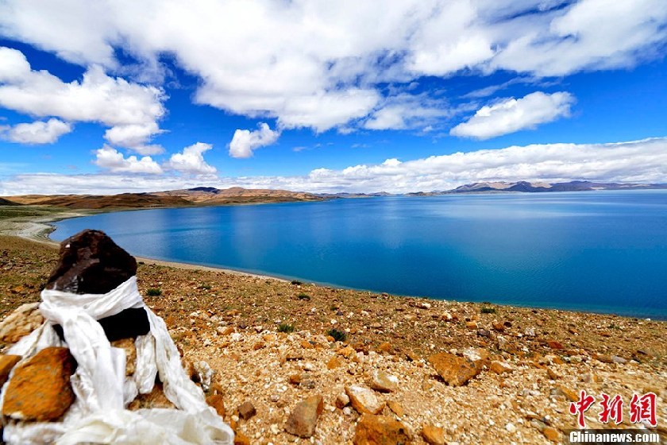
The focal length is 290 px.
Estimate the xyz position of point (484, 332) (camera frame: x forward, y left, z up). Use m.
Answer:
(10.70, -5.68, -4.13)

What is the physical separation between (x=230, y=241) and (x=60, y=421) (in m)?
53.5

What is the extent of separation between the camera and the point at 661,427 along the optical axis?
18.1ft

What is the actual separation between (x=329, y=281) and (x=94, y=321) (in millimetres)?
24409

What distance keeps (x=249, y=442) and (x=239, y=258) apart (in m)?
36.9

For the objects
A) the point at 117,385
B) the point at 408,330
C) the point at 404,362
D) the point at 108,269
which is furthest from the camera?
the point at 408,330

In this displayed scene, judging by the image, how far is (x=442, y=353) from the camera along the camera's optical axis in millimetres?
8719

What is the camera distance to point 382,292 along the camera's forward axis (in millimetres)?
23984

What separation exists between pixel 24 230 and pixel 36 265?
65.9 metres

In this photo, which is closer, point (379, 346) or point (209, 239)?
point (379, 346)

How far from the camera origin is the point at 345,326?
11.1m

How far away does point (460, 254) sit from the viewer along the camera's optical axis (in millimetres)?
36594

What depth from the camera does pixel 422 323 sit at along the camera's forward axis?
38.1 ft

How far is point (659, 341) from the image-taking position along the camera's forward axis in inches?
415

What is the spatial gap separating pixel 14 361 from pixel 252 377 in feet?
14.0

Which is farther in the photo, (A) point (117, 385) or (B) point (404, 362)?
(B) point (404, 362)

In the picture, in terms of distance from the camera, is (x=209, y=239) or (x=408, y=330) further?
(x=209, y=239)

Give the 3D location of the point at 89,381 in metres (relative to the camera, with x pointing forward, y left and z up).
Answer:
(3.89, 3.33, -2.16)

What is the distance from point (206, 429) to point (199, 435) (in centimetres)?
18

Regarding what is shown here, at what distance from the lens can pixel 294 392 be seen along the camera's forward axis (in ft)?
21.1

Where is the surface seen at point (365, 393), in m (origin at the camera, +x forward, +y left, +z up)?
(6.16, -0.69, -3.70)

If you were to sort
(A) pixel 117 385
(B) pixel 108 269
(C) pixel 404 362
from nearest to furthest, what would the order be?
1. (A) pixel 117 385
2. (B) pixel 108 269
3. (C) pixel 404 362

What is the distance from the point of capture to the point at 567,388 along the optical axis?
6816 millimetres
